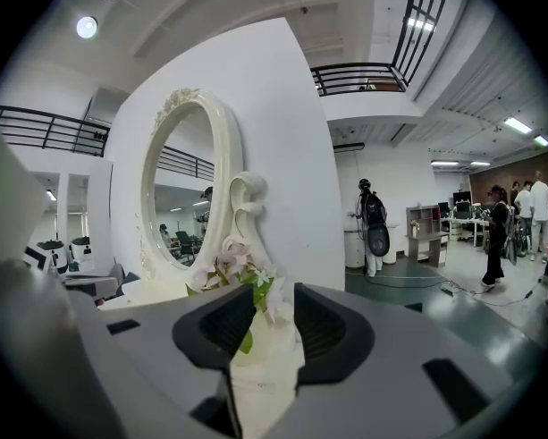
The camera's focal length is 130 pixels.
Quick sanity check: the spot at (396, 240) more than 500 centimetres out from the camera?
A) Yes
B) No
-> B)
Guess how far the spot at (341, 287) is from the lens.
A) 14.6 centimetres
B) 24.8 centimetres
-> B)
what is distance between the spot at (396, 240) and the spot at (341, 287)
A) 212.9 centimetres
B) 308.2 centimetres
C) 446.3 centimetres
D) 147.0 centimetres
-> B)
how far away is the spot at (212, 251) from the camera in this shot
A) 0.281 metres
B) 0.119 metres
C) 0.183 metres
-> A)
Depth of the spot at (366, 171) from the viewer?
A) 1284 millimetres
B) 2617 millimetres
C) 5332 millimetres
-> B)
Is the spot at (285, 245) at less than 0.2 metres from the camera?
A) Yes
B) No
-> B)
